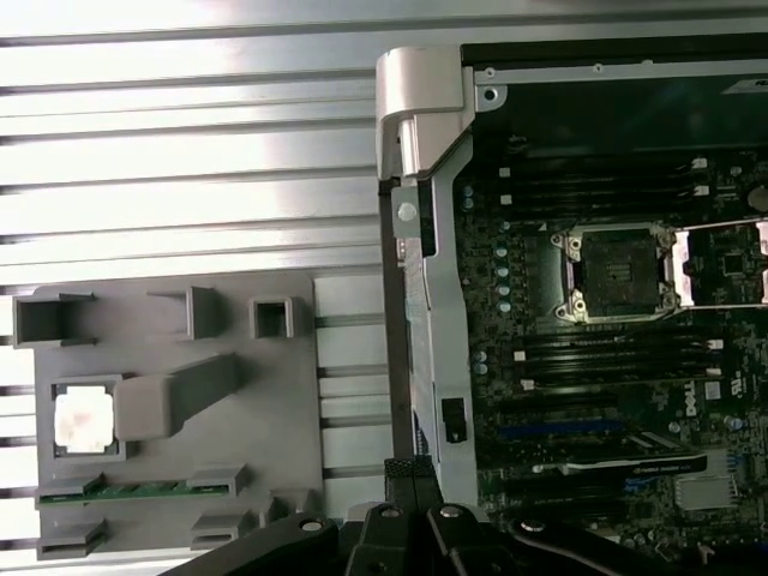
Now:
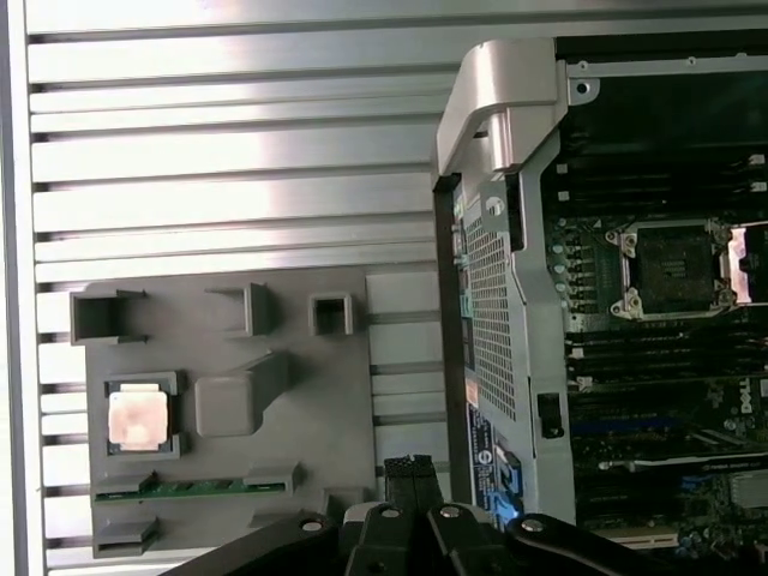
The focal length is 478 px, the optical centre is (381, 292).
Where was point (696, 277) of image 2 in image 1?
[641, 280]
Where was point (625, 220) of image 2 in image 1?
[570, 223]
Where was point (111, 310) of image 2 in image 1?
[59, 313]
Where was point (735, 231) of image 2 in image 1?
[678, 234]
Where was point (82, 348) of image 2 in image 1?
[30, 351]
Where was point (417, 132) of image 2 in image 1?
[365, 136]
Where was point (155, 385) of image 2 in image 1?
[101, 388]
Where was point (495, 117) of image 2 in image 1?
[405, 123]
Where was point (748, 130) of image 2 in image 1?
[687, 134]
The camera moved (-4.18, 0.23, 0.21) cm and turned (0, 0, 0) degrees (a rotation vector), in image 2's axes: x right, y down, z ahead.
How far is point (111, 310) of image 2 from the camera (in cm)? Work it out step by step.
In image 1: (59, 313)
Lens distortion: small
With the camera's turn undone = (59, 313) rotated by (0, 0, 0) degrees = (59, 313)
Disparity in x = 59 - 111 = -52 px
Pixels from centre = 59 - 381 = -322 px
Depth = (focal length × move right - pixels from centre × move ahead) / disparity = (478 × (-4.18) - (-322) × 0.21) / (-52) = (-1998.04 - (-67.62)) / (-52) = -1930.42 / (-52) = 37.1 cm
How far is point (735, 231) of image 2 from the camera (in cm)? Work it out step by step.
In image 1: (678, 234)
Lens distortion: small
With the camera's turn undone = (678, 234) rotated by (0, 0, 0) degrees = (678, 234)
Disparity in x = 678 - 735 = -57 px
Pixels from centre = 678 - 381 = 297 px
Depth = (focal length × move right - pixels from centre × move ahead) / disparity = (478 × (-4.18) - 297 × 0.21) / (-57) = (-1998.04 - 62.37) / (-57) = -2060.41 / (-57) = 36.1 cm
